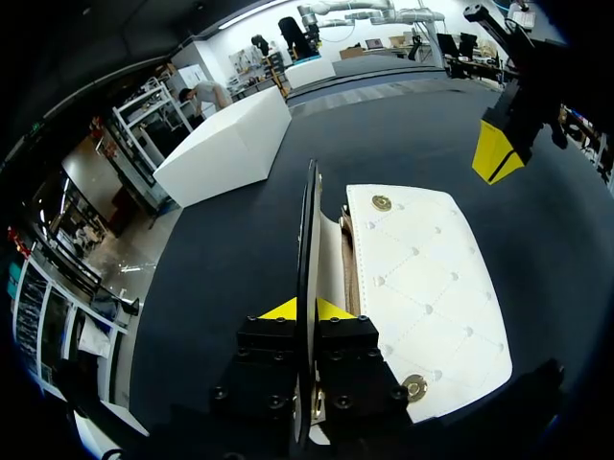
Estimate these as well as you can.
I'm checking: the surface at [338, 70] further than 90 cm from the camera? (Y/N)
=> Y
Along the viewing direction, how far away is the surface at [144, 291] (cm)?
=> 177.1 cm
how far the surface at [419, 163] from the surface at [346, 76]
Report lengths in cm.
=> 110.9 cm
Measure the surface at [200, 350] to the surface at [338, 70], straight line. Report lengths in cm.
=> 188.1 cm
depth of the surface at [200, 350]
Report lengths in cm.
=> 22.9 cm
